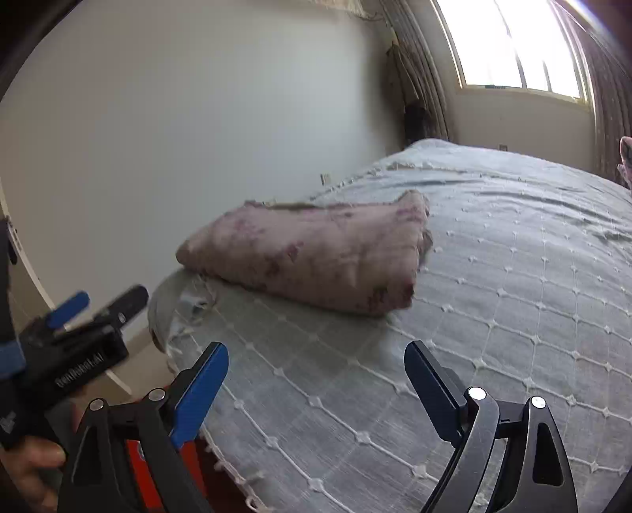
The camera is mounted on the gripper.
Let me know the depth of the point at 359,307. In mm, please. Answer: The depth is 329 mm.
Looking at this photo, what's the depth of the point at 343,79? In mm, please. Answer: Looks like 1468 mm.
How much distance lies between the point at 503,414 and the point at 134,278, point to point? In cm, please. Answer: Roughly 147 cm in a straight line.
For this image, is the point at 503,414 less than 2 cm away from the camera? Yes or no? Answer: no
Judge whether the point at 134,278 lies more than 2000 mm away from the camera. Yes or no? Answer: no
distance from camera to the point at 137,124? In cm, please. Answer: Close to 80 cm.
